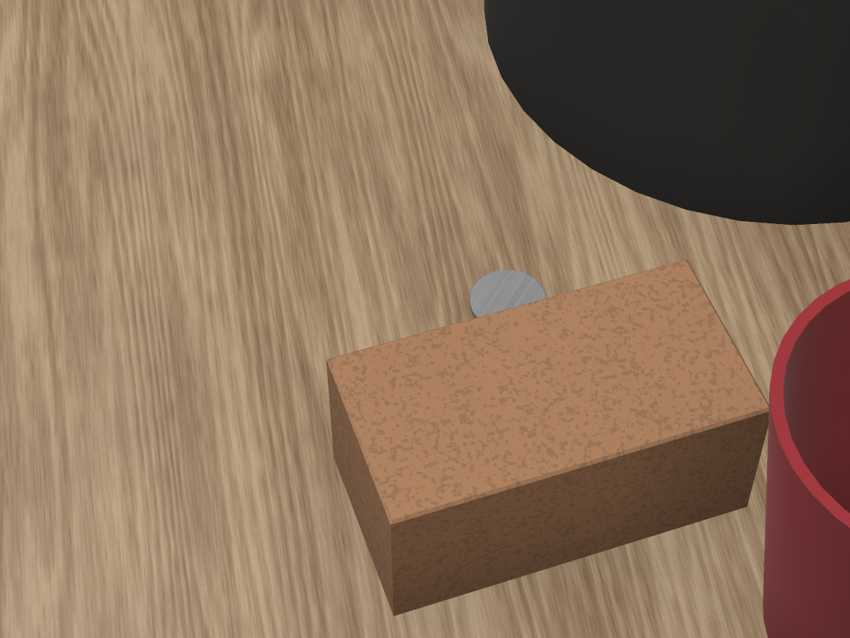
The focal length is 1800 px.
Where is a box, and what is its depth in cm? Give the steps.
Position in the image: (544, 434)
Endpoints: (346, 491), (747, 367)
Size in pixels = sqrt((747 - 346)**2 + (491 - 367)**2) = 420 px
Real size ~ 11.4 cm
Distance = focal length * real size / size in pixels = 1800 * 11.4 / 420 = 48.9 cm
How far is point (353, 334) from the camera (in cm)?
54.2
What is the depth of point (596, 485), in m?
0.465
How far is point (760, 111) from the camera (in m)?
0.528
